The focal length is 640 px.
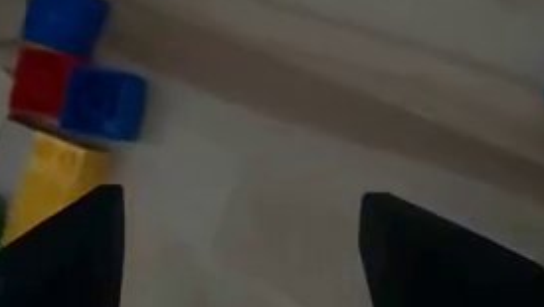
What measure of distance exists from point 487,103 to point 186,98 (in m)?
0.131

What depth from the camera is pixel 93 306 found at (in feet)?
0.274

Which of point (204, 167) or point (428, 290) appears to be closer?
point (428, 290)

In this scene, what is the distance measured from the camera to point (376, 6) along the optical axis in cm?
27.9

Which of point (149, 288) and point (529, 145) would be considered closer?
point (529, 145)

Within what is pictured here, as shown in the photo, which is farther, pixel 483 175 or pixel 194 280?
pixel 194 280

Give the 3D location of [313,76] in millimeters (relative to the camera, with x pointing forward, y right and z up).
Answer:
(286, 17, 34)

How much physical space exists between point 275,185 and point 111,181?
0.277 ft

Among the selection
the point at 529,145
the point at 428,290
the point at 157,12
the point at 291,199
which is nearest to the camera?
the point at 428,290

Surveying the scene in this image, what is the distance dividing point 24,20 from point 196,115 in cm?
10.4

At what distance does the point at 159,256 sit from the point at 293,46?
0.116m

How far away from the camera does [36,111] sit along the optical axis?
30.3cm

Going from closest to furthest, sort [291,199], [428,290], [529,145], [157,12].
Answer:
[428,290] → [529,145] → [291,199] → [157,12]

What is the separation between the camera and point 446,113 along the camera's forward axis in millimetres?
268

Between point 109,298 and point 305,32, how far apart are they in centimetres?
21.0

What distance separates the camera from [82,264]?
0.076 m

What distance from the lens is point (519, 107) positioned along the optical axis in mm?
260

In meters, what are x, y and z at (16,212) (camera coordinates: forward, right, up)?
(0.305, -0.125, -0.029)

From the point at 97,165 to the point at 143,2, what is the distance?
8.4 cm

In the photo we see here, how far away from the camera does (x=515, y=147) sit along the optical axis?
260 millimetres

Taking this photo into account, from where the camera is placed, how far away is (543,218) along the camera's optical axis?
25.6cm

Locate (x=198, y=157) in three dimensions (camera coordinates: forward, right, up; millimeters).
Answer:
(300, -35, -2)

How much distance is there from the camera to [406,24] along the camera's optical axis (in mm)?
275
